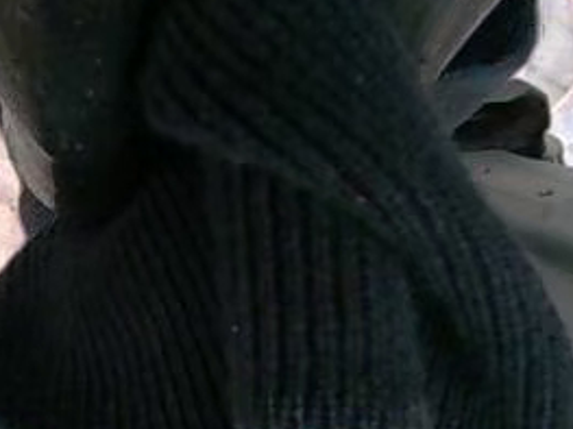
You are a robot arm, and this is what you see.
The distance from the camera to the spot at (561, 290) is 12 inches.
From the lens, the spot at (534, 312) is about 3 inches away.
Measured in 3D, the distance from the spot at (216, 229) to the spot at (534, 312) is 1 inch.
